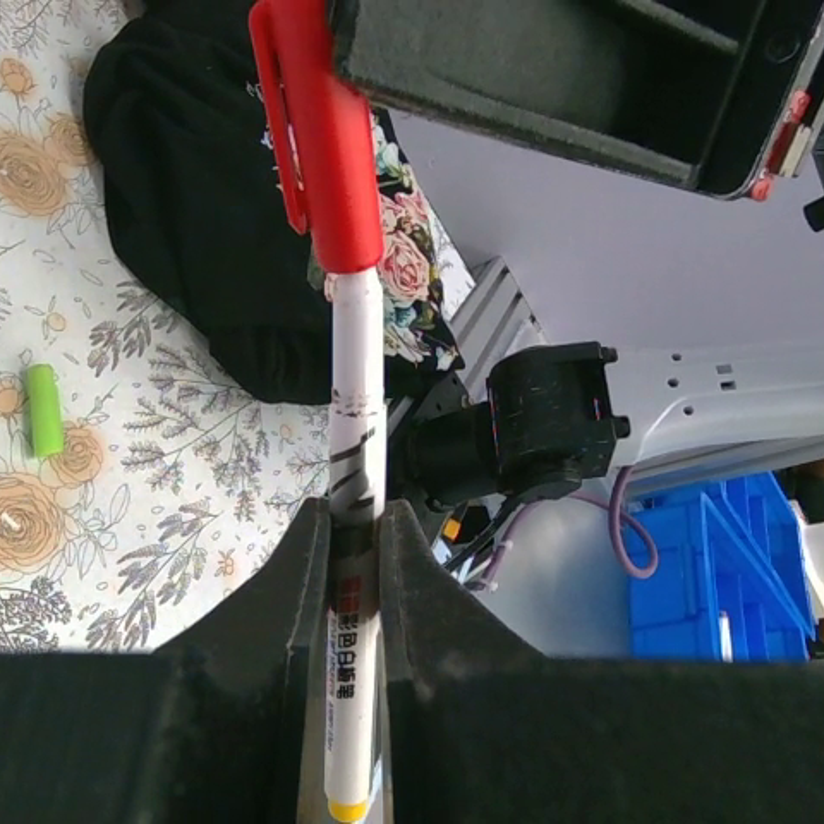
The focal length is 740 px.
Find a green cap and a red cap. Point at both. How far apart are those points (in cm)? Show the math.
Green cap: at (45, 404), depth ≈ 32.2 cm
Red cap: at (318, 110), depth ≈ 10.0 cm
Difference across the image ≈ 13.9 cm
Depth difference = 32.2 - 10.0 = 22.2 cm
Total distance = √(difference across the image² + depth difference²) = √(13.9² + 22.2²) = 26.2 cm
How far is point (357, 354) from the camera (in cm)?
12.0
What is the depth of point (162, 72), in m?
0.40
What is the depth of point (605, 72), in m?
0.13
